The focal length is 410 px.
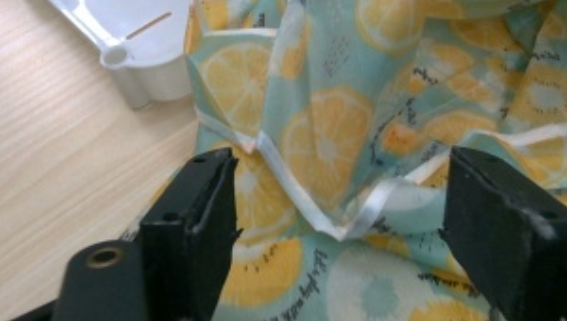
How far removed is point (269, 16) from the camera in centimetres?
21.8

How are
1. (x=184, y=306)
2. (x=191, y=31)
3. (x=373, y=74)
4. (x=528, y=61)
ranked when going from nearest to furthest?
(x=184, y=306)
(x=373, y=74)
(x=191, y=31)
(x=528, y=61)

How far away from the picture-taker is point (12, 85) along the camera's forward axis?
0.26m

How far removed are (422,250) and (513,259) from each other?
0.10 m

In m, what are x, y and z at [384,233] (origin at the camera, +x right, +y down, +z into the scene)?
(0.042, 0.030, 0.167)

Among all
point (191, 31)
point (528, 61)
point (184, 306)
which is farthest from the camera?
point (528, 61)

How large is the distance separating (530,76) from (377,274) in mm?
155

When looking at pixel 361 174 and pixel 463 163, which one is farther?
pixel 361 174

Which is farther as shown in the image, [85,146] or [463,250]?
[85,146]

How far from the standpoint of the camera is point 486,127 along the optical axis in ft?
0.74

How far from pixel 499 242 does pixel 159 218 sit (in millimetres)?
63

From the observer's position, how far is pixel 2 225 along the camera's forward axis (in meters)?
0.21

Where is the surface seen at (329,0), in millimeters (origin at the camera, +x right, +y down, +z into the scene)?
(20, -70, 176)

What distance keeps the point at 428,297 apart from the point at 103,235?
152mm

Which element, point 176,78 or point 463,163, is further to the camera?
point 176,78

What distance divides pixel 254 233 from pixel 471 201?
108 mm

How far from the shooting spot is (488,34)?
26.0 cm

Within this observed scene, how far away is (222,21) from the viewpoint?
0.21 meters

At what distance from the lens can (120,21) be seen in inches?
11.15

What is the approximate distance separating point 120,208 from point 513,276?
18.5 cm

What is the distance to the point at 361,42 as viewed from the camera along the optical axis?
16.9 centimetres

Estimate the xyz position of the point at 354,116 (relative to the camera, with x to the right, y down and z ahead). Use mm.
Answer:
(30, -19, 172)

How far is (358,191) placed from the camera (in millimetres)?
179
